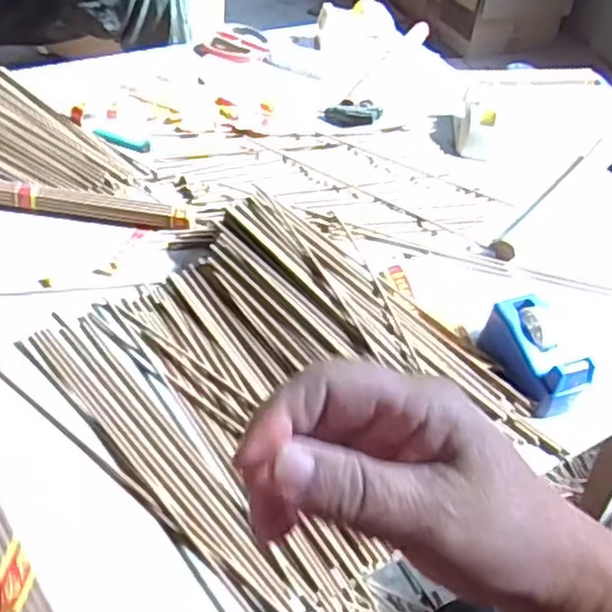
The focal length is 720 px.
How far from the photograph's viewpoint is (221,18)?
5.800 feet

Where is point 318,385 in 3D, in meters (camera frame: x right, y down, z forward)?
(0.004, 0.025, 0.228)

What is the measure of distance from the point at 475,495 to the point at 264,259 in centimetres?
45.3

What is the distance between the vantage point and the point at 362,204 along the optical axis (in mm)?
779

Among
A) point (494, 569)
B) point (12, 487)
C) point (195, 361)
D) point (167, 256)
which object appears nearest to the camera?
point (494, 569)

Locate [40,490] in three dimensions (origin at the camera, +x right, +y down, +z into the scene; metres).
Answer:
(-0.186, 0.129, 0.508)

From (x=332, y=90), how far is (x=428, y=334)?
1.569 feet

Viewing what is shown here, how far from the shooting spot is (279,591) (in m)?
0.47

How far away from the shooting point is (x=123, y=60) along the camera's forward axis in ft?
3.22

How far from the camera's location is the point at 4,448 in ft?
1.72

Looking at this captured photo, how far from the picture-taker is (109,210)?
73.4 cm

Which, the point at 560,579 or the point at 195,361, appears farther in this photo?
the point at 195,361

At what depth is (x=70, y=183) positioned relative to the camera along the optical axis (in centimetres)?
75.1

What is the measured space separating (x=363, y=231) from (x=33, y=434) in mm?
379

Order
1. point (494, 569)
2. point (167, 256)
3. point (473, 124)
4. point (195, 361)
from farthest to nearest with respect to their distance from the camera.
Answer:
point (473, 124), point (167, 256), point (195, 361), point (494, 569)

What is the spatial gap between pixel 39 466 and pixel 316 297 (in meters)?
0.25

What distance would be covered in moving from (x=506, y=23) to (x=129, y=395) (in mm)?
1810

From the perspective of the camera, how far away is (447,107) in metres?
0.97

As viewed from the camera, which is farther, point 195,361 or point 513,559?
point 195,361

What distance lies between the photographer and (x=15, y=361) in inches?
22.91

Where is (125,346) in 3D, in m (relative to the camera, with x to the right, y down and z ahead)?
(-0.153, 0.034, 0.614)

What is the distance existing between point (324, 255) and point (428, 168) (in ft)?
0.84

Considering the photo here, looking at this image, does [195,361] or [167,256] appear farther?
[167,256]
